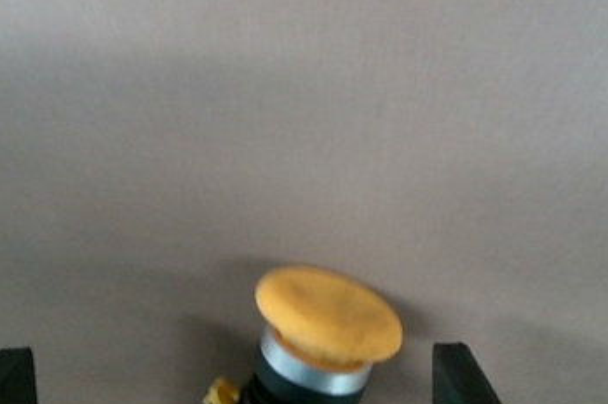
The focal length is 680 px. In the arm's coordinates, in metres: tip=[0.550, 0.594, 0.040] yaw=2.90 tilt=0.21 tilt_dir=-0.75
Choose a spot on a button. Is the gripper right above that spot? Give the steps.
Button: pixel (310, 378)
Where the gripper would land: (259, 316)
Error right in the picture ≈ 0.017 m
Error up in the picture ≈ -0.007 m
Picture right, in the arm's axes = (cos(yaw), sin(yaw)) = (cos(2.90), sin(2.90)) = (-0.971, 0.239)
Picture up, in the arm's axes = (-sin(yaw), cos(yaw)) = (-0.239, -0.971)
Move = error right × picture right + error up × picture up = 0.017 × (-0.971, 0.239) + (-0.007) × (-0.239, -0.971) = (-0.015, 0.011) m
Goal = tip + move = (0.550, 0.594) + (-0.015, 0.011) = (0.535, 0.605) m
Length of the move = √((-0.015)² + 0.011²) = 0.019 m
Lined up (within 0.02 m)? 0.019 < 0.02, so yes
